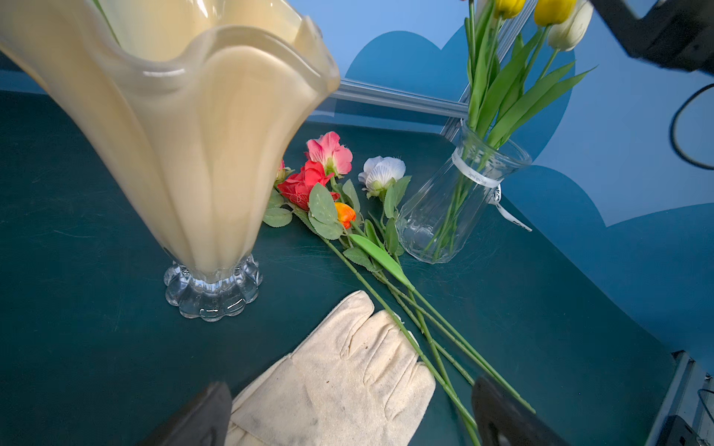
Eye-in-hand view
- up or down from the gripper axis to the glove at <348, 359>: down
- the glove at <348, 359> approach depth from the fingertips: 11.3 centimetres
